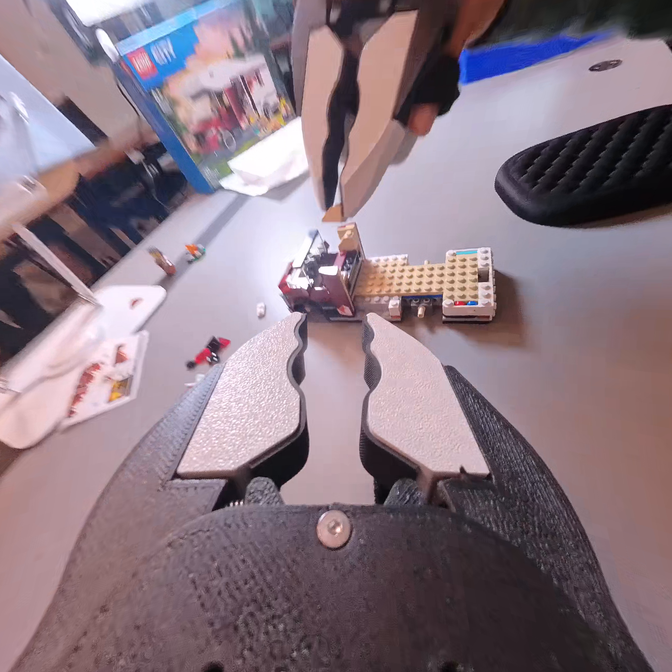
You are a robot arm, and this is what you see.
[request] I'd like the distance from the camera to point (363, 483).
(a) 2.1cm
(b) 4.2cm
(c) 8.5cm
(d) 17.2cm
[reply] (d) 17.2cm
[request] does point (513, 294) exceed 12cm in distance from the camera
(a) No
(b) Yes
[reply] (b) Yes
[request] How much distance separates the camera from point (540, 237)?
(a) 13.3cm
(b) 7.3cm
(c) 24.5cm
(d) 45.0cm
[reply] (c) 24.5cm
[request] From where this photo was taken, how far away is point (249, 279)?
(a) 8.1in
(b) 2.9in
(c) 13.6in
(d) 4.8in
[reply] (c) 13.6in
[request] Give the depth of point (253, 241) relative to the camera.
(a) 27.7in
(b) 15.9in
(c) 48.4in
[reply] (b) 15.9in
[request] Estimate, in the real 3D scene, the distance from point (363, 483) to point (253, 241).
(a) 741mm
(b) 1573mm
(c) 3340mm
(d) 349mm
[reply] (d) 349mm
